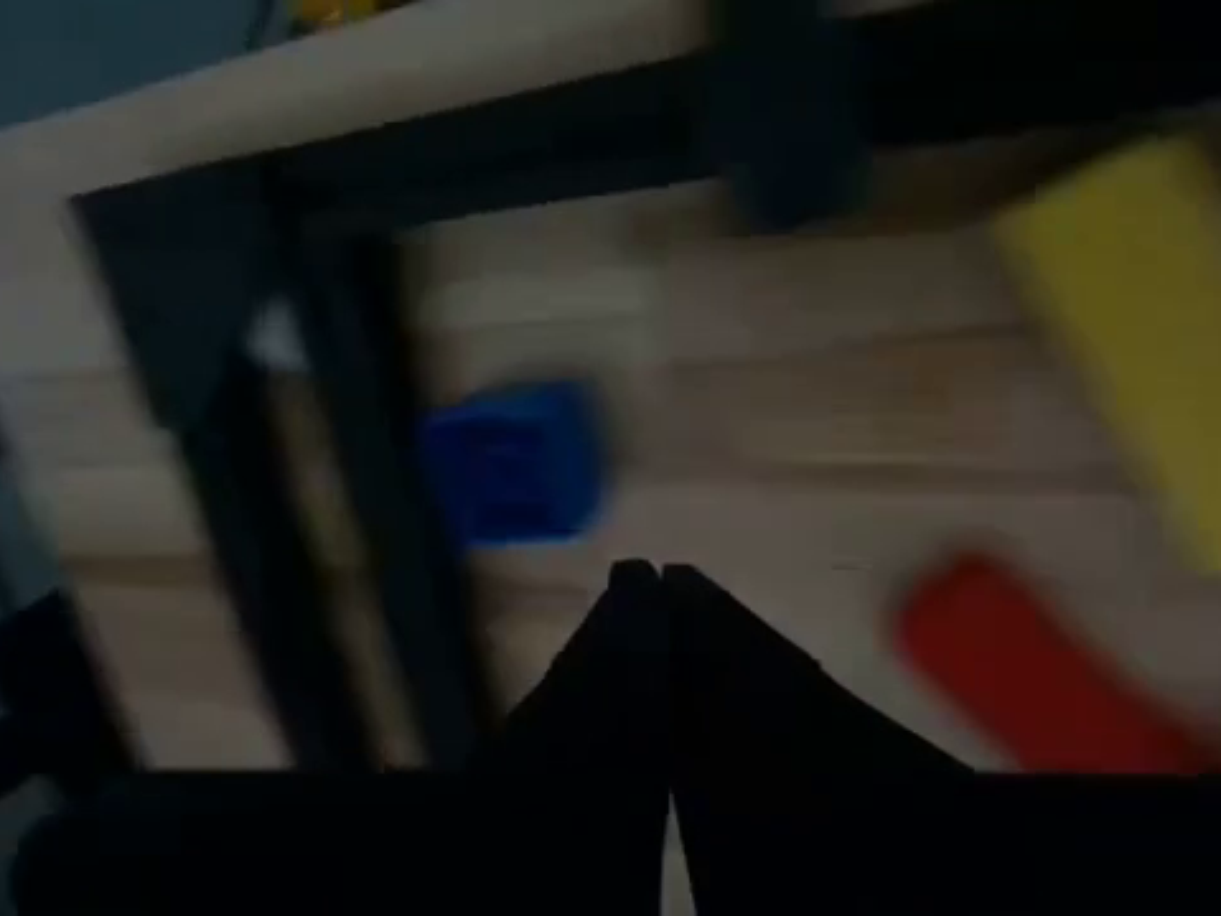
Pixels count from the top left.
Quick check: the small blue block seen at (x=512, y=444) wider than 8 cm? nope
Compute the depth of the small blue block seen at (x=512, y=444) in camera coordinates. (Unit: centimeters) 17.7 cm
